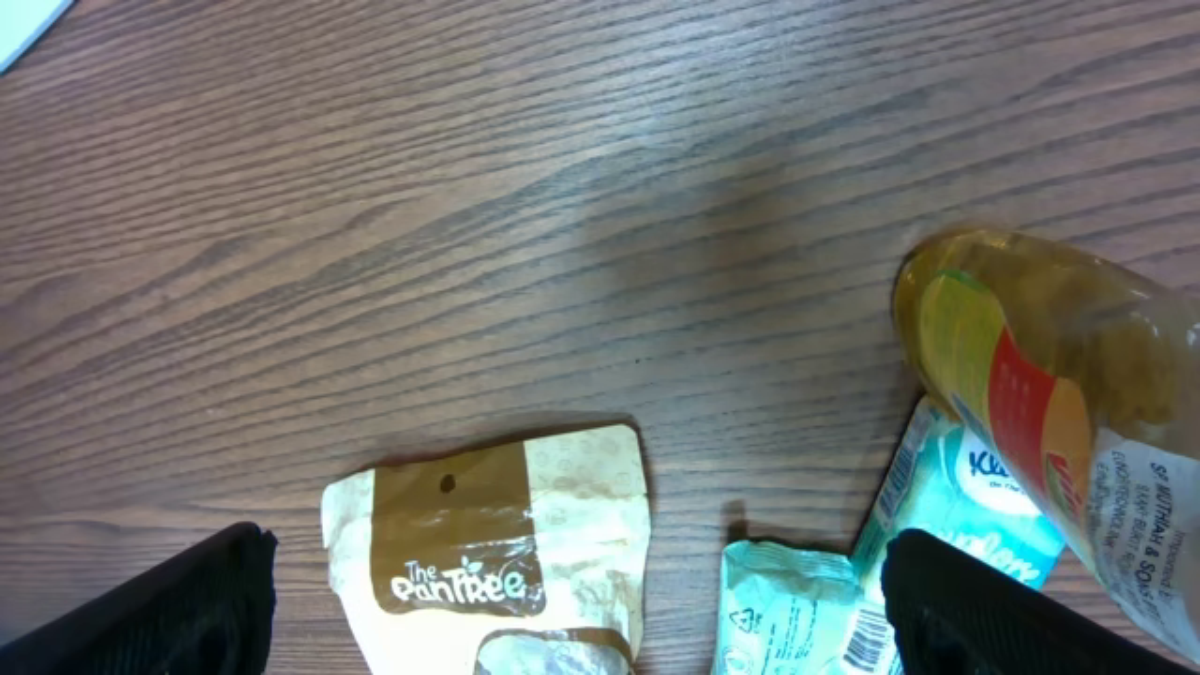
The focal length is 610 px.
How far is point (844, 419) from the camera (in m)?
0.223
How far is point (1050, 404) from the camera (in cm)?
11.2
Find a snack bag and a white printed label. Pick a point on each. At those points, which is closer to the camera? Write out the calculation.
Snack bag: pixel (490, 540), depth ~ 23.2 cm
White printed label: pixel (1144, 505), depth ~ 8.8 cm
Comparison: 8.8 < 23.2
Closer to the camera: white printed label
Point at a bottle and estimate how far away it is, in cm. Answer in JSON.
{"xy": [1052, 344], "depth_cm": 11.7}
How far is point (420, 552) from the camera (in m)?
0.237
